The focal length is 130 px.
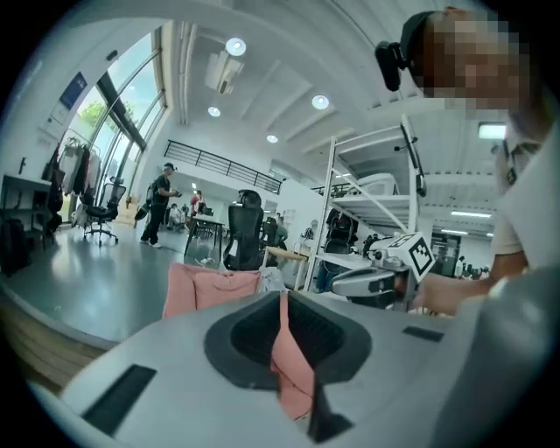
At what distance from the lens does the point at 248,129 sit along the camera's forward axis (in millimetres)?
5531

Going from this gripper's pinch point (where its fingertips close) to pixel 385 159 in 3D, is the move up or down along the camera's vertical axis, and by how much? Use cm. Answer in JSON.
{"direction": "up", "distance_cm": 60.3}

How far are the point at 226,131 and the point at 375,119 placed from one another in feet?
20.17

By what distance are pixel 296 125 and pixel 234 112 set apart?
268.9 cm

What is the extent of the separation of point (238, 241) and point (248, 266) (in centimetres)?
26.8

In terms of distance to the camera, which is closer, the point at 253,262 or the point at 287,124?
the point at 253,262

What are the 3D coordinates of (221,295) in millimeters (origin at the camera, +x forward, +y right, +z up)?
(617, -310, -369)

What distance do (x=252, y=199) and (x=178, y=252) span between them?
2.11 metres

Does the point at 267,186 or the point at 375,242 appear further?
the point at 267,186

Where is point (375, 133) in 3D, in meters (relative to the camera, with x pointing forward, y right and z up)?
(0.694, 0.659, 0.640)

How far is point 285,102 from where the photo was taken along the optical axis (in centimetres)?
378.3

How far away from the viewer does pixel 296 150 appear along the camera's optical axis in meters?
6.85

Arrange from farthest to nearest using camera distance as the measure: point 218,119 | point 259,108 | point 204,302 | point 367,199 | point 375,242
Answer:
point 218,119
point 259,108
point 375,242
point 367,199
point 204,302

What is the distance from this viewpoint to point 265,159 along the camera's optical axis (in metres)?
6.31

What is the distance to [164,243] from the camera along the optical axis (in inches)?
92.75

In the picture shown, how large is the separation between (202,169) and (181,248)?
392.1 centimetres

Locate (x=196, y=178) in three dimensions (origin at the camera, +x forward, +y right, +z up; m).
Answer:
(4.892, -3.565, 1.966)

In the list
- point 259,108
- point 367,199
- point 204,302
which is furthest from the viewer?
point 259,108

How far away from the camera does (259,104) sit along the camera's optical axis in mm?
4000

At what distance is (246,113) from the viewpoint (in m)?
4.51

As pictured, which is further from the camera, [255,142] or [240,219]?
[255,142]

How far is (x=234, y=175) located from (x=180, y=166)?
2.32 metres

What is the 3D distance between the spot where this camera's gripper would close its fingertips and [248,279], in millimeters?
736

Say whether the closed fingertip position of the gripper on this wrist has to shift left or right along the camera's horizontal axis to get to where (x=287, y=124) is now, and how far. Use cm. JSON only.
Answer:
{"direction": "right", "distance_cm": 28.2}

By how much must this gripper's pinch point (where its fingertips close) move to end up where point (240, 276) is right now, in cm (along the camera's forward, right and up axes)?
(63.3, -25.0, -25.5)

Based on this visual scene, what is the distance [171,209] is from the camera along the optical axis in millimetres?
4170

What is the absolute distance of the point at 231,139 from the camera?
207.95 inches
